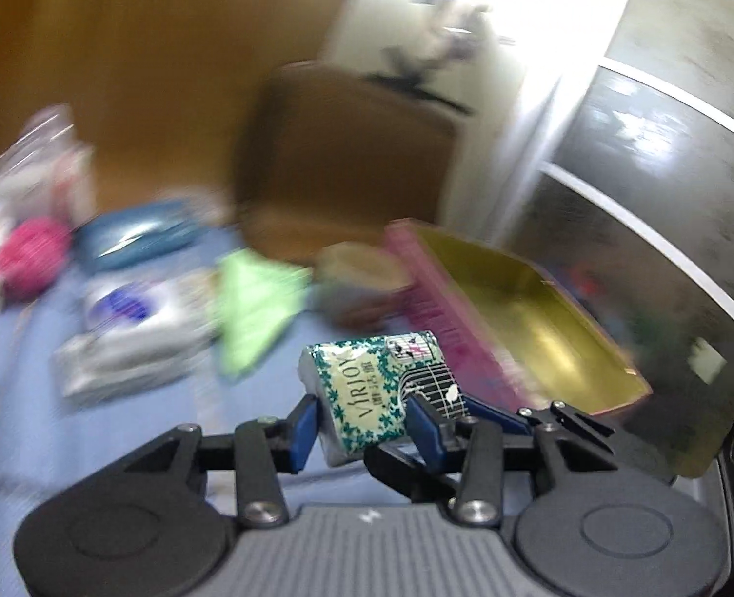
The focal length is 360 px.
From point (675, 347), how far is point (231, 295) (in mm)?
635

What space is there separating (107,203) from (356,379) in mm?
410

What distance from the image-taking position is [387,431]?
5.49 inches

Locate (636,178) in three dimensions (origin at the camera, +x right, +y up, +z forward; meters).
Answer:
(0.470, 0.217, 0.482)

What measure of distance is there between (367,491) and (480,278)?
1.384ft

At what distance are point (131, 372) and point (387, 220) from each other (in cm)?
46.4

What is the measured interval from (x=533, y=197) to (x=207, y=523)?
2.475 ft

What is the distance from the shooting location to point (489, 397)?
10.38 inches

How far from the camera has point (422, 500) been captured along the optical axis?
0.124m

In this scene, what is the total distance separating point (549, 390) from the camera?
0.408 metres

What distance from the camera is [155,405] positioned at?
0.192 meters

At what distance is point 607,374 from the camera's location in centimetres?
43.2

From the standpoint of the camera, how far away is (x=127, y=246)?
285 mm

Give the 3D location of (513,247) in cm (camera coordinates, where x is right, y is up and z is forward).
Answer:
(30.4, 10.8, 70.8)

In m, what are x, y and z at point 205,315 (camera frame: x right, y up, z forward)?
(-0.123, -0.012, 0.257)

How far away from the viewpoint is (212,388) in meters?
0.224

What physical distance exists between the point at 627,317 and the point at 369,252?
472 mm

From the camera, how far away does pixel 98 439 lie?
0.506ft

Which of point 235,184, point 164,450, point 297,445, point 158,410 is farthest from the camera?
point 235,184

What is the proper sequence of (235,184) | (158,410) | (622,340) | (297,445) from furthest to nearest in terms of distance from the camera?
1. (622,340)
2. (235,184)
3. (158,410)
4. (297,445)

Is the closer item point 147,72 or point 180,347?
point 180,347

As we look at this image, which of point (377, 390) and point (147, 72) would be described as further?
point (147, 72)

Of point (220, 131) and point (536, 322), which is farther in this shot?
point (536, 322)
